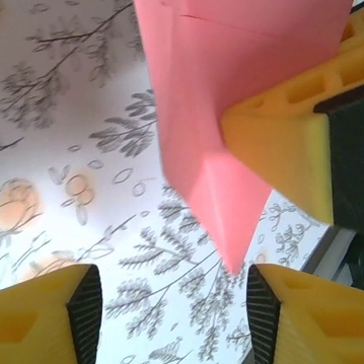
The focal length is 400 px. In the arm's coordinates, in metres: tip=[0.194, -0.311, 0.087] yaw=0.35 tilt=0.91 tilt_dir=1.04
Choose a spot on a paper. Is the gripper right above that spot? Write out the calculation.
Paper: pixel (244, 25)
Spot straight below the gripper: (35, 243)
Gap right in the image ≈ 0.020 m
Gap up in the image ≈ 0.065 m
Image right, in the arm's axes = (cos(yaw), sin(yaw)) = (cos(0.35), sin(0.35)) = (0.939, 0.343)
Image up, in the arm's axes = (-sin(yaw), cos(yaw)) = (-0.343, 0.939)
Move = gap right × image right + gap up × image up = 0.020 × (0.939, 0.343) + 0.065 × (-0.343, 0.939) = (-0.004, 0.068) m
New position = tip + move = (0.194, -0.311) + (-0.004, 0.068) = (0.190, -0.243) m
Length of the move = √((-0.004)² + 0.068²) = 0.068 m
Lined up (within 0.02 m)? 0.068 ≥ 0.02, so no
